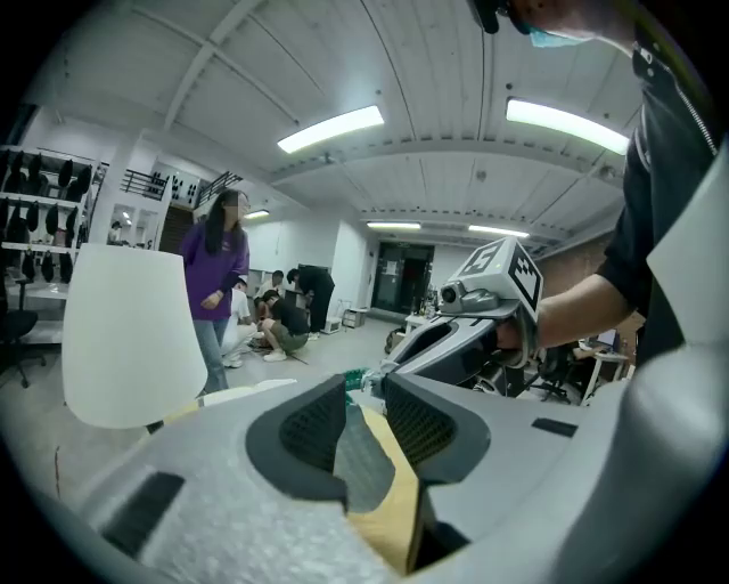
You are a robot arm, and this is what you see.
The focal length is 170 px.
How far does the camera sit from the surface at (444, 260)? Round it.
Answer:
498 cm
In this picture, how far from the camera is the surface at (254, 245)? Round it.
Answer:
459 cm
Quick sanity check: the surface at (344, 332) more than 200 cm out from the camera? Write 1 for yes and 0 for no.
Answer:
1
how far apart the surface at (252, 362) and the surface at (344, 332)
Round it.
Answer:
216 cm
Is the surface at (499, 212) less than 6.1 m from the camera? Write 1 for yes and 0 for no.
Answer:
1
